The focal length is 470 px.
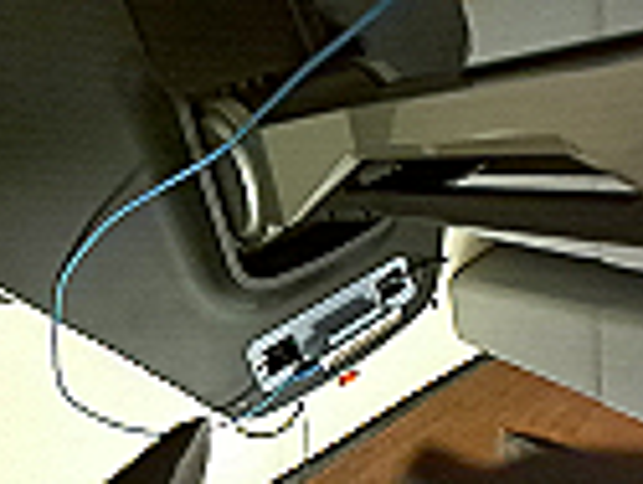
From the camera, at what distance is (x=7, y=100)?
324 millimetres

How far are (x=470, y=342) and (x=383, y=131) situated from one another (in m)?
1.037

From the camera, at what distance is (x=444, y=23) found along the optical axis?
582 mm

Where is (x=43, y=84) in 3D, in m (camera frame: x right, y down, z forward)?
(-0.210, -0.119, 0.335)

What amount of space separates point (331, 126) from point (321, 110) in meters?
0.014

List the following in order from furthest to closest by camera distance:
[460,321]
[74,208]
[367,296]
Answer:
1. [460,321]
2. [367,296]
3. [74,208]

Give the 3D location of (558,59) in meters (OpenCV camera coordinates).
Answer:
(0.087, -0.068, 0.182)

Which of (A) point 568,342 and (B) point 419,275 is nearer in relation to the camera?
(B) point 419,275

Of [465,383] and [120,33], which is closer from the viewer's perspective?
[120,33]

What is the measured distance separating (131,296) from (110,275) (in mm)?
24

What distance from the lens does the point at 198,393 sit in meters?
0.404

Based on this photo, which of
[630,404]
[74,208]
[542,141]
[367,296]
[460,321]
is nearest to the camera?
[542,141]

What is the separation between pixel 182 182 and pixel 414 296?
0.314m

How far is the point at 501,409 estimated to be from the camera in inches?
50.29

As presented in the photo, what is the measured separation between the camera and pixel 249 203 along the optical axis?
1.126ft

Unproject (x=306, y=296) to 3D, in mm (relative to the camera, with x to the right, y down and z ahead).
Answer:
(-16, 54, 469)

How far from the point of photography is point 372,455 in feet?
3.464

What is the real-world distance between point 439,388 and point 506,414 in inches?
8.80

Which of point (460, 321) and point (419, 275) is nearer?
point (419, 275)

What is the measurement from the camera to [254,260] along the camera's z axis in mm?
437

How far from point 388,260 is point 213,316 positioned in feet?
0.719

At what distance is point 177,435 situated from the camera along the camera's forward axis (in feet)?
0.380

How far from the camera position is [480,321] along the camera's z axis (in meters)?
1.134
